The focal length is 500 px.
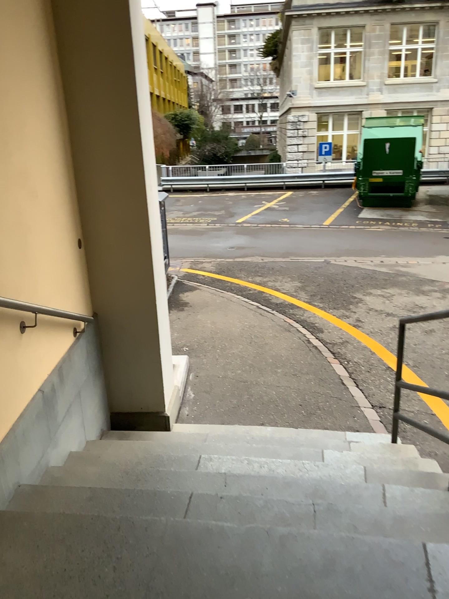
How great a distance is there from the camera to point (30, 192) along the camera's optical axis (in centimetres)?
254

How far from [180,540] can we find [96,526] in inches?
12.6

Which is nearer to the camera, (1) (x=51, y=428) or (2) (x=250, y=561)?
(2) (x=250, y=561)

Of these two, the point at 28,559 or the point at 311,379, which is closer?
the point at 28,559

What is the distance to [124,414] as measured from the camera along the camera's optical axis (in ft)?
12.6

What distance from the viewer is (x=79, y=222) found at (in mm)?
3359

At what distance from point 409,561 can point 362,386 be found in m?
3.01

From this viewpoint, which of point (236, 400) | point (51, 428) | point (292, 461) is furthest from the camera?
point (236, 400)

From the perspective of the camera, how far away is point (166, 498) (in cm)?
206

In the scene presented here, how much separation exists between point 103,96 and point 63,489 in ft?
7.54

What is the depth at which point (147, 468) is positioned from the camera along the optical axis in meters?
2.55

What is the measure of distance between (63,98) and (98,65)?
30cm

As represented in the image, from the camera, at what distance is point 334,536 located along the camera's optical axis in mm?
1774

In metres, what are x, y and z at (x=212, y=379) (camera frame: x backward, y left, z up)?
(-4.74, 0.10, -0.82)

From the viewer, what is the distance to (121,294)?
3.53m

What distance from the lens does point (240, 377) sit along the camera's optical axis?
477 centimetres

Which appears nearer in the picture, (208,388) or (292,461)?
(292,461)

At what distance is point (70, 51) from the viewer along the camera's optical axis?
3051 millimetres

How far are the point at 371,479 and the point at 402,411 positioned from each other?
176 centimetres

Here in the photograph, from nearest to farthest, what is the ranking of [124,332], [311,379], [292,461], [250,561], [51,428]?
[250,561] → [51,428] → [292,461] → [124,332] → [311,379]

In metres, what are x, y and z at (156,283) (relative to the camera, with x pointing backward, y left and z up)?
(-3.51, 0.47, 0.07)

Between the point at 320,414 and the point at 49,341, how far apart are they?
2357 mm

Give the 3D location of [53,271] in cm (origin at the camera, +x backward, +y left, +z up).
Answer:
(-284, 97, 12)
